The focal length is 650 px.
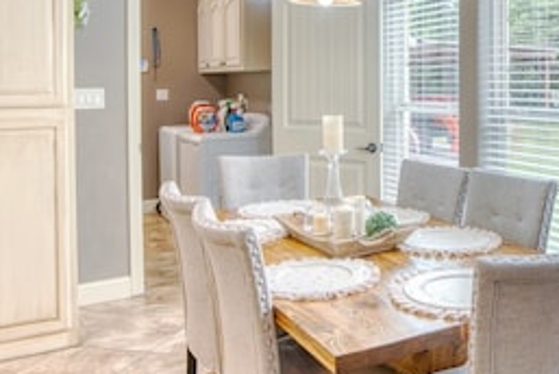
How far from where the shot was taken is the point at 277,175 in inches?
126

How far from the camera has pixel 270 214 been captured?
2736 millimetres

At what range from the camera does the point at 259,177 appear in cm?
318

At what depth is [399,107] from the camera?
390 centimetres

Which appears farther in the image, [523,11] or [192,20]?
[192,20]

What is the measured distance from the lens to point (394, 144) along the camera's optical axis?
3.98 metres

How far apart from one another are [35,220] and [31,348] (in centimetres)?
62

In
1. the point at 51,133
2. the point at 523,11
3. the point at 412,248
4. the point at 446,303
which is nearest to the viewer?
the point at 446,303

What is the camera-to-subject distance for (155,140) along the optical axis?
6610mm

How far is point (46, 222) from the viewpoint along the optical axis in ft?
11.5

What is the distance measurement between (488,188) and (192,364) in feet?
4.31

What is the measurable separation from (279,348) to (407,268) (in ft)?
1.46

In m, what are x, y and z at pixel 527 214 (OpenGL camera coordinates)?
(0.94, -0.11, -2.35)

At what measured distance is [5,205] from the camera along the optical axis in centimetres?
342

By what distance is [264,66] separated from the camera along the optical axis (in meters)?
5.45

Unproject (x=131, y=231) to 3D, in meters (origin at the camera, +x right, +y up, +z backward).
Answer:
(-0.85, -0.24, -4.29)

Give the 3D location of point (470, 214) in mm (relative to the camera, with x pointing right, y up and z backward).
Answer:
(792, -115, -2609)

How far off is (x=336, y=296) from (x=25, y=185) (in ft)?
6.93

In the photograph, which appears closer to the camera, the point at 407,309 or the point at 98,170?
the point at 407,309

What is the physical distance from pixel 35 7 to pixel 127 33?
82 cm

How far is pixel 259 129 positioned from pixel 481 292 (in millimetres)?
4343

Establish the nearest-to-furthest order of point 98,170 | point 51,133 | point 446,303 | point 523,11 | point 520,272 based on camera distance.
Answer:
point 520,272 < point 446,303 < point 523,11 < point 51,133 < point 98,170
